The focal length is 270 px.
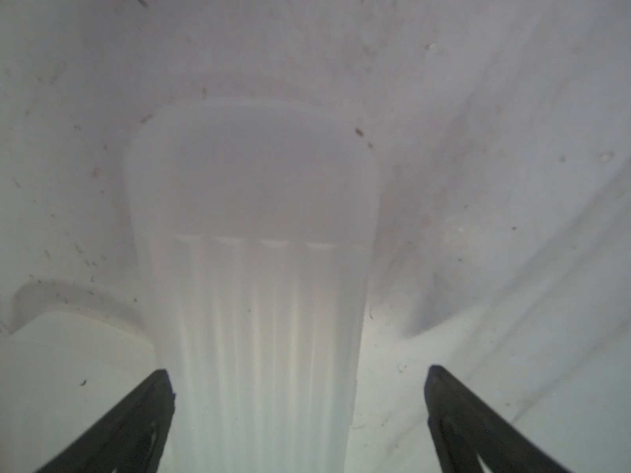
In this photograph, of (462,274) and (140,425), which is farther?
(462,274)

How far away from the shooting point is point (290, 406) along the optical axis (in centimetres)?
12.8

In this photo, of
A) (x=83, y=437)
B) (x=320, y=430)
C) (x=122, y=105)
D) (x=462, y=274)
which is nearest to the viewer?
(x=83, y=437)

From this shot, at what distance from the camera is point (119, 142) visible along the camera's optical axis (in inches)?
3.44

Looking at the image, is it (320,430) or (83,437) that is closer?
(83,437)

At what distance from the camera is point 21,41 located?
77 millimetres

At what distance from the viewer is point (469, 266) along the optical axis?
0.338 feet

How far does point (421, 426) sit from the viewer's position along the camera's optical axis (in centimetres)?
13.1

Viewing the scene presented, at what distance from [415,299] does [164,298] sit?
103 millimetres

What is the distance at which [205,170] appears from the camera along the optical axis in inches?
3.58

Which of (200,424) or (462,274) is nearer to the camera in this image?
(462,274)

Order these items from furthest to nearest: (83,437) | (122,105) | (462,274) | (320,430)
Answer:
(320,430)
(462,274)
(122,105)
(83,437)

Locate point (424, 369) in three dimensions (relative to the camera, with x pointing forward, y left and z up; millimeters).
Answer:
(120, -46, -53)

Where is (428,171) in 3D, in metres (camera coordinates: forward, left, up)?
(0.091, -0.037, 0.020)

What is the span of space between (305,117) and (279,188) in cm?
2.3

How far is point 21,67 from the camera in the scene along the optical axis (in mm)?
80

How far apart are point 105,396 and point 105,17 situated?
6.05 inches

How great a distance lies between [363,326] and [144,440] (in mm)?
84

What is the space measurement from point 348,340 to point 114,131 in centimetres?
11.6

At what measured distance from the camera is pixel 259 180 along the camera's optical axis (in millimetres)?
92

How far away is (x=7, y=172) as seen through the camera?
9.1 centimetres

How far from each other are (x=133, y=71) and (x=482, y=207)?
0.124 m

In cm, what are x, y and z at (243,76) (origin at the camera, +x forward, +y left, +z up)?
(8.1, 2.3, 4.7)
